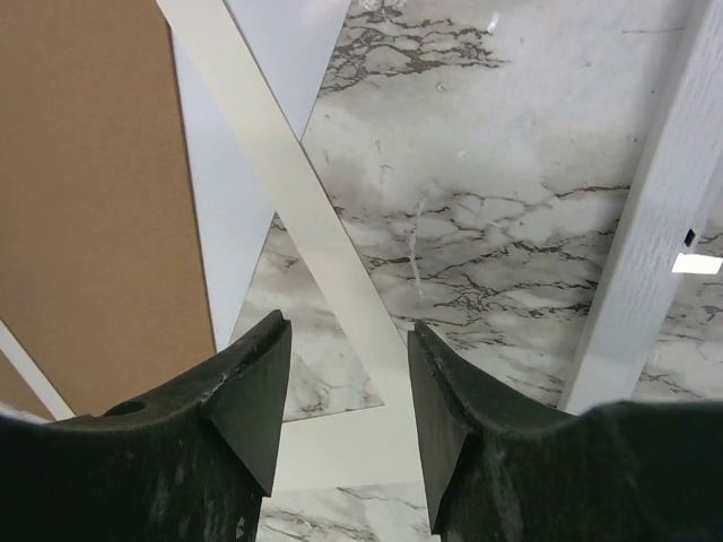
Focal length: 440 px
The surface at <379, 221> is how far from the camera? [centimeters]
17.3 centimeters
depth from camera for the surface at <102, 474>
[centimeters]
5.0 centimeters
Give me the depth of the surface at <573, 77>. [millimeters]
130 millimeters
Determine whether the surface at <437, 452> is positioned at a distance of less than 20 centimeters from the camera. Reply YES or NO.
YES
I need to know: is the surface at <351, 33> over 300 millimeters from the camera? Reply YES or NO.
NO
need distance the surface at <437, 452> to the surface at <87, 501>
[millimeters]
63 millimeters
